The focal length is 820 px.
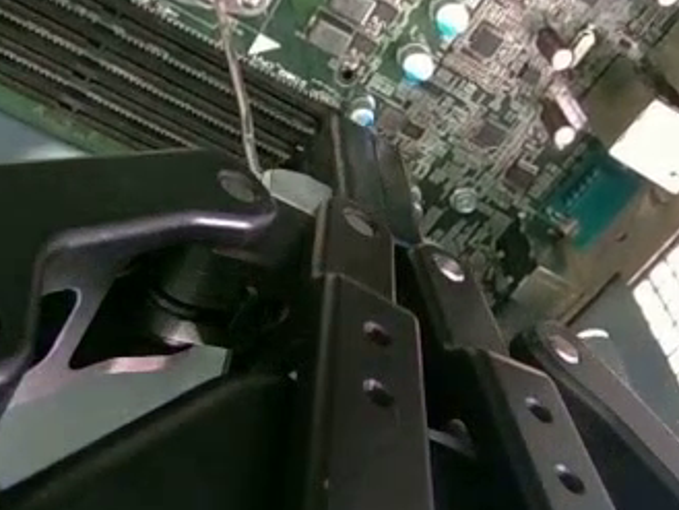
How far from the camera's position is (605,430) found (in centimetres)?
10.7

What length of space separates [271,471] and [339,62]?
0.15m

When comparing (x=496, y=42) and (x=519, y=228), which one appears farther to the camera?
(x=519, y=228)

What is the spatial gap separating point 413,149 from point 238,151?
0.05 metres

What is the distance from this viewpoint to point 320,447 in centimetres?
7.2

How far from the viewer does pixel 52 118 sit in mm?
220

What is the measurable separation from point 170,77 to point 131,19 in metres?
0.02

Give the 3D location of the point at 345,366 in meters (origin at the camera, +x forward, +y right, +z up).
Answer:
(0.084, 0.001, -0.011)

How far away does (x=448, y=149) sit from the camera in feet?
0.76

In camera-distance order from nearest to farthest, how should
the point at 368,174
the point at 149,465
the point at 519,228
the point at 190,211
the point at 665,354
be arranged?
the point at 149,465, the point at 190,211, the point at 368,174, the point at 665,354, the point at 519,228

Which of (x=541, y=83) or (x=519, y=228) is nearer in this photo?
(x=541, y=83)

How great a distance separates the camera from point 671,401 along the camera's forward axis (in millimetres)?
186

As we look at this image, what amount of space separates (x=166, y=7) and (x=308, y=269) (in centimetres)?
12.4

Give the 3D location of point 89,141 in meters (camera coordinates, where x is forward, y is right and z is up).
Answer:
(0.225, -0.070, 0.032)

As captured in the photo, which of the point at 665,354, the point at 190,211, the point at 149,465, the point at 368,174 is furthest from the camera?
the point at 665,354

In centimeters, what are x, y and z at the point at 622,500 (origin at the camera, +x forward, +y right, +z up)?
(10.2, 3.4, -3.0)

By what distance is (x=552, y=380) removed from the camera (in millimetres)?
102

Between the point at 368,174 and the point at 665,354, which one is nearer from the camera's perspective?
the point at 368,174

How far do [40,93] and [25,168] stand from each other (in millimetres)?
135

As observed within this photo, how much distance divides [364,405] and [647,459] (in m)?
0.04

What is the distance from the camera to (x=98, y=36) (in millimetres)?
206

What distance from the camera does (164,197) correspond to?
101 mm

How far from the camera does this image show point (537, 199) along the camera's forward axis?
0.24 metres
